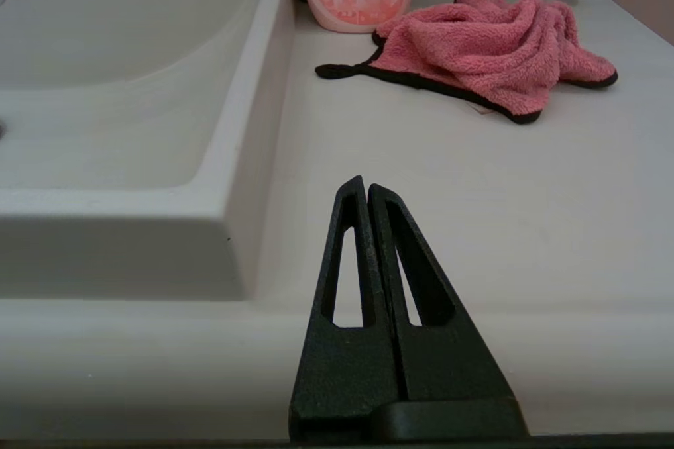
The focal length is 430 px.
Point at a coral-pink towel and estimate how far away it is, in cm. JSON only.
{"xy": [483, 50], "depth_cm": 30.3}
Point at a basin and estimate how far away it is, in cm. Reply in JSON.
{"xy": [120, 65], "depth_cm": 41.5}
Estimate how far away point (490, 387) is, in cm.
7.2
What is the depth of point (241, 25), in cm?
38.5
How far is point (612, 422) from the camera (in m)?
0.18
